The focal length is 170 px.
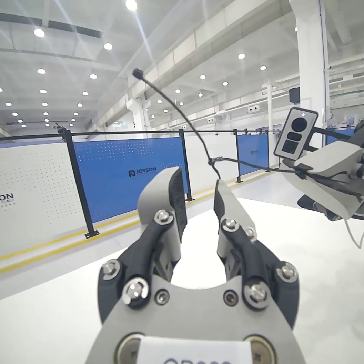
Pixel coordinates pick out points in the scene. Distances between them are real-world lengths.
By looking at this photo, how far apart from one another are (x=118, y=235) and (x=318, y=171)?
204.0 cm

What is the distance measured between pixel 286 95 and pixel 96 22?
543.0 cm

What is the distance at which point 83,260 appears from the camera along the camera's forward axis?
1.50 metres

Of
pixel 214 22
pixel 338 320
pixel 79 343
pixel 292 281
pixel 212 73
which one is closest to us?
pixel 292 281

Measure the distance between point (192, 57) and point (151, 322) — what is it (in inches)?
231.95

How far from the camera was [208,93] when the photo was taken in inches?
220.03

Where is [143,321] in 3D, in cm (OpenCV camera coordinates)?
(-1.2, 4.4, 5.1)

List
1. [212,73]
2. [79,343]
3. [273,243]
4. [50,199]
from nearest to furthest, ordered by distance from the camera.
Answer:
[79,343]
[273,243]
[50,199]
[212,73]

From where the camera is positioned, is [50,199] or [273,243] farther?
[50,199]

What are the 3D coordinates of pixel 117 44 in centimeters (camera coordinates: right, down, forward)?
(-161.8, -338.9, 401.0)

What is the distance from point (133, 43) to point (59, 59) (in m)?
1.81

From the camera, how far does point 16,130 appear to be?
18.153 feet

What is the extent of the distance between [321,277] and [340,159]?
28.1 cm

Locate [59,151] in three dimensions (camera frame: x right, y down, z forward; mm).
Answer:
(-1292, -325, 1780)

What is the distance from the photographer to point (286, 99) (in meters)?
4.87

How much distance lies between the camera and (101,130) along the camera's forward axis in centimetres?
591.8

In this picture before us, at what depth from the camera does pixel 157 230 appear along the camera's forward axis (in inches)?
3.35

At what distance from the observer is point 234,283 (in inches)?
2.39

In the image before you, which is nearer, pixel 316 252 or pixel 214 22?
pixel 316 252

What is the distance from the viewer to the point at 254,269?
0.209ft

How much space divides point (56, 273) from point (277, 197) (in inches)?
104.74

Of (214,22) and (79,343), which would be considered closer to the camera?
(79,343)

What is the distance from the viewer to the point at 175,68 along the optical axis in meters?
4.74
